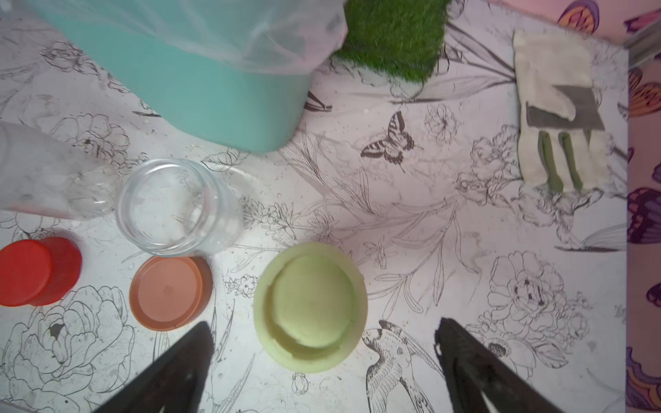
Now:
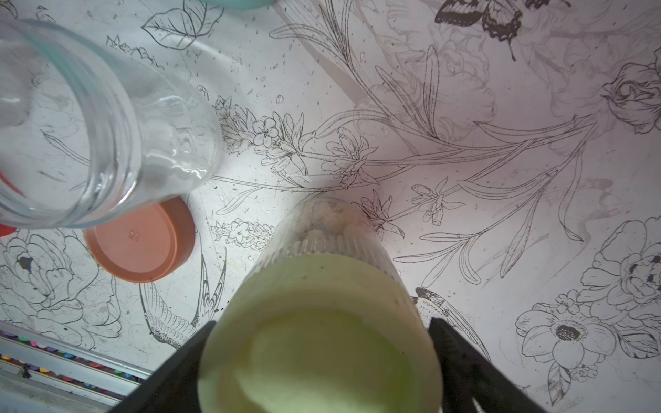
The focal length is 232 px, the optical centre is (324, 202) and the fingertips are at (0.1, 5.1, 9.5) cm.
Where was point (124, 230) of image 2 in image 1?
[161, 285]
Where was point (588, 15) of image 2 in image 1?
[433, 152]
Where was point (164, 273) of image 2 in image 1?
[184, 322]
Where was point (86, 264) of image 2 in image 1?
[112, 325]
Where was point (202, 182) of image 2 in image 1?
[224, 248]
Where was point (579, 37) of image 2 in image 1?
[432, 162]
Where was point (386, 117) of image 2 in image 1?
[342, 203]
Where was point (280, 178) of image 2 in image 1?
[278, 243]
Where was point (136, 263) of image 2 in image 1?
[164, 313]
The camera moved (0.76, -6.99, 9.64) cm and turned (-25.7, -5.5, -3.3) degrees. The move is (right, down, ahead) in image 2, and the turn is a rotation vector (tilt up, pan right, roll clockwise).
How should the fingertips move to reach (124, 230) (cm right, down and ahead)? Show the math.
In image 1: (161, 285)
Lens distortion: small
Without the rotation = (161, 285) rotated by (25.7, 5.5, 3.3) degrees = (197, 168)
Parallax in x = 197 - 124 = 73 px
Pixels from centre = 197 - 324 = -127 px
Depth = (focal length · move right - pixels from centre · move ahead) / parallax = (232 · 0.76 - (-127) · 9.64) / 73 = (176.32 - (-1224.28)) / 73 = 1400.6 / 73 = 19.2 cm
Right of the camera ≈ -16.5 cm
Down from the camera ≈ 2.1 cm
From the fingertips = (right, down, depth) - fingertips = (-16.5, 2.1, 19.2) - (0.1, 5.1, 9.5) = (-16.6, -3.0, 9.7) cm
Is that point where the fingertips would close? no
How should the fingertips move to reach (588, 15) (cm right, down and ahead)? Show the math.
In image 1: (433, 152)
Lens distortion: small
Without the rotation = (433, 152) rotated by (25.7, 5.5, 3.3) degrees = (500, 24)
Parallax in x = 500 - 588 = -88 px
Pixels from centre = 500 - 324 = 176 px
Depth = (focal length · move right - pixels from centre · move ahead) / parallax = (232 · 0.76 - 176 · 9.64) / (-88) = (176.32 - 1696.64) / (-88) = -1520.32 / (-88) = 17.3 cm
Right of the camera ≈ 19.7 cm
Down from the camera ≈ -13.0 cm
From the fingertips = (right, down, depth) - fingertips = (19.7, -13.0, 17.3) - (0.1, 5.1, 9.5) = (19.6, -18.1, 7.8) cm
Is that point where the fingertips would close? no
